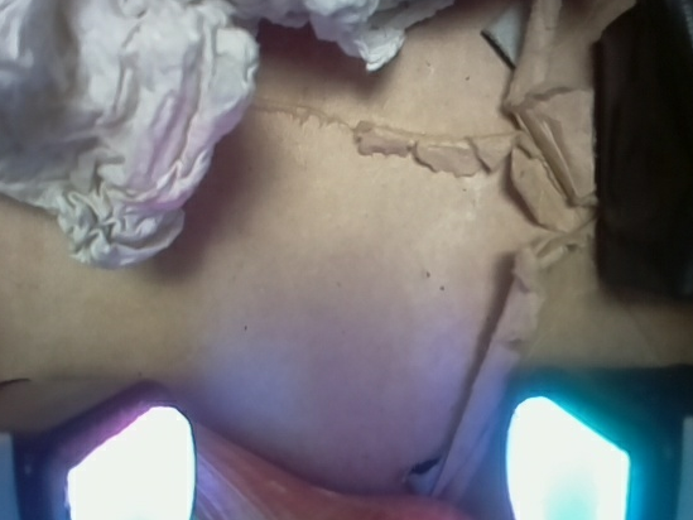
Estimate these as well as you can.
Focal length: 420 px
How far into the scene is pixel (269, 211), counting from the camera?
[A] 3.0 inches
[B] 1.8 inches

[A]

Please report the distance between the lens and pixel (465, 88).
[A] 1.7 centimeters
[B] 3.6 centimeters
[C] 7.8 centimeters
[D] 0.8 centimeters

[C]

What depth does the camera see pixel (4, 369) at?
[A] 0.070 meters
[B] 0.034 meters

[A]

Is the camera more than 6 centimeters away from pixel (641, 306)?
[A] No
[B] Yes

[B]

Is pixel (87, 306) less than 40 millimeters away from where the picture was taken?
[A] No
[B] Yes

[A]

